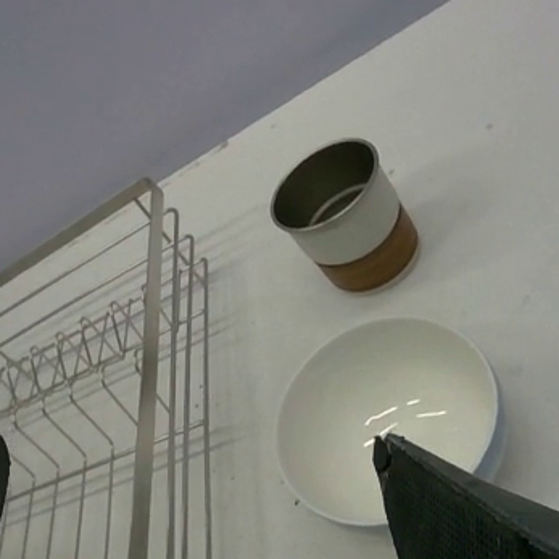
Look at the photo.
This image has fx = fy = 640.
Operator: If we cropped this photo down to only its left half, would the part of the white bowl located at x=411, y=379 still be in it?
Robot: no
Operator: To tow the white bowl located at x=411, y=379 toward the nearer side edge of the picture, do you pull it right?
Robot: yes
